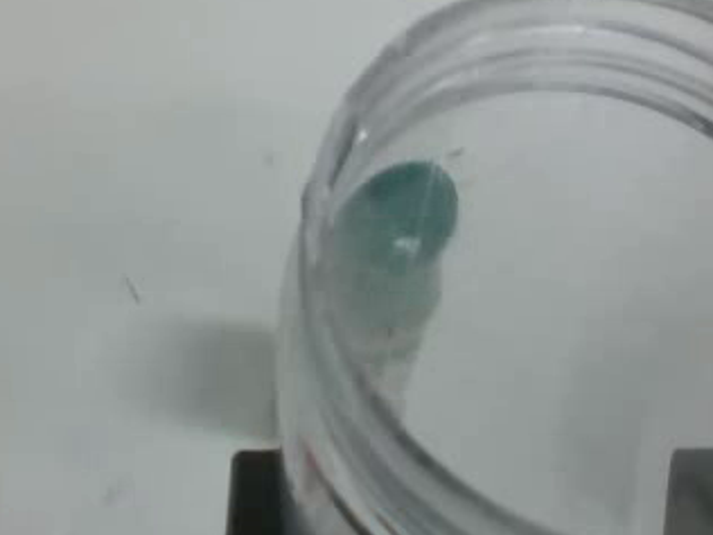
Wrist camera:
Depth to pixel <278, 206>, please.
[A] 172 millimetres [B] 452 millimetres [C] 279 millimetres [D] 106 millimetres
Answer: B
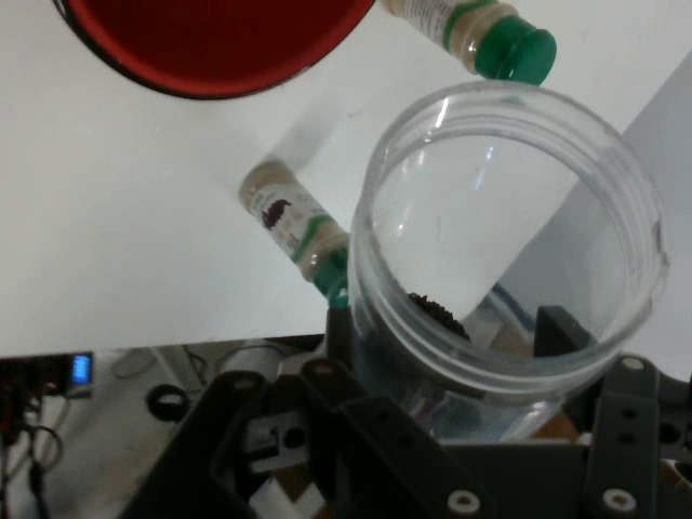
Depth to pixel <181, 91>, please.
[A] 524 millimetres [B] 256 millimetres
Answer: B
